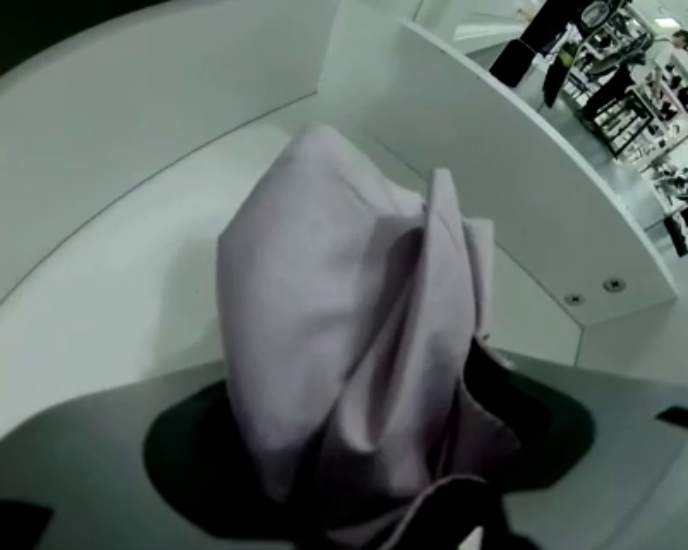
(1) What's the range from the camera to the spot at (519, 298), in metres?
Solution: 0.16 metres from the camera.
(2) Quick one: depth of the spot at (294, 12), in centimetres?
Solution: The camera is 9 centimetres from the spot at (294, 12).
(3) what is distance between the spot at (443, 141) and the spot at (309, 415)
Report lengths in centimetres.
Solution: Best guess: 15 centimetres.
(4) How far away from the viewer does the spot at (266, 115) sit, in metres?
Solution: About 0.15 metres from the camera.
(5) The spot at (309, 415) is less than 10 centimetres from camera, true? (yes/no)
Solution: Yes.
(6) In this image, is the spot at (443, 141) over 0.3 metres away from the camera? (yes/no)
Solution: No.
